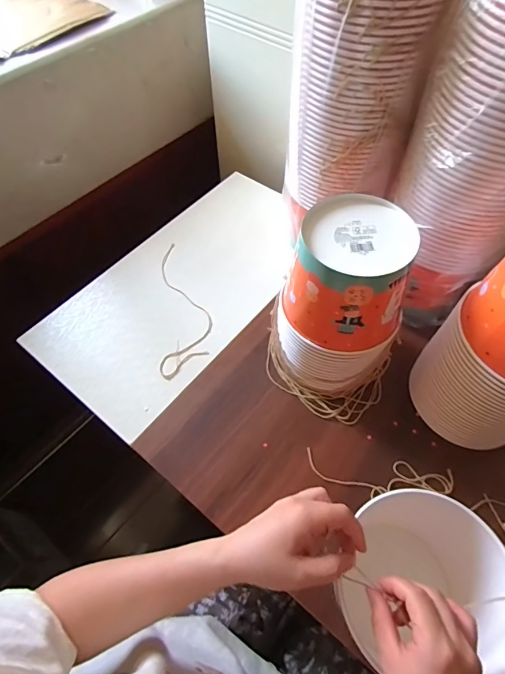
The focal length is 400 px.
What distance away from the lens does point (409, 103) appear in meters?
0.485

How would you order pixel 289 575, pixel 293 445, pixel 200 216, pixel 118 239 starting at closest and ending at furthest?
1. pixel 289 575
2. pixel 293 445
3. pixel 200 216
4. pixel 118 239

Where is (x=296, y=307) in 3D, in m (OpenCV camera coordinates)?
(0.058, -0.038, 0.517)

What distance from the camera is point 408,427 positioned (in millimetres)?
591

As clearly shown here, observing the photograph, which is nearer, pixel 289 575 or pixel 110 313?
pixel 289 575

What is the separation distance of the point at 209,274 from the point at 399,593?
569 mm

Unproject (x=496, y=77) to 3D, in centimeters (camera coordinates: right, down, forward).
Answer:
(22.6, -24.1, 36.8)

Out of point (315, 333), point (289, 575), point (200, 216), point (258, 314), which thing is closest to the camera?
point (289, 575)

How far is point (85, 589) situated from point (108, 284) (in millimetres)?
523

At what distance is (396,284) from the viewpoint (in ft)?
1.438

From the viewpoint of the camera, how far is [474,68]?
38.4 centimetres

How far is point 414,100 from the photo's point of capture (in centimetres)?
49.3

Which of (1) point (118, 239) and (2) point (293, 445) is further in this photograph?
(1) point (118, 239)

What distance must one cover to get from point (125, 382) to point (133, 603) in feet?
1.105

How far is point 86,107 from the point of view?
882mm

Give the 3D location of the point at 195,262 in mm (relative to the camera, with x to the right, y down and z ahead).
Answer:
(-110, -143, 768)

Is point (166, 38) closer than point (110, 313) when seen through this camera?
No

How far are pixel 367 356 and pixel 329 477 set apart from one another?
0.570 feet

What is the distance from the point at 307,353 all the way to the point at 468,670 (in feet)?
1.148

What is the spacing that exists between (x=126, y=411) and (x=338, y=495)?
0.328 metres

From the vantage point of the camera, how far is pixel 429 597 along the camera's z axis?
31.0 centimetres

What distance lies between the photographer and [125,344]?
2.195 feet

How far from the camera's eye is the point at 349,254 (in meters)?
0.446
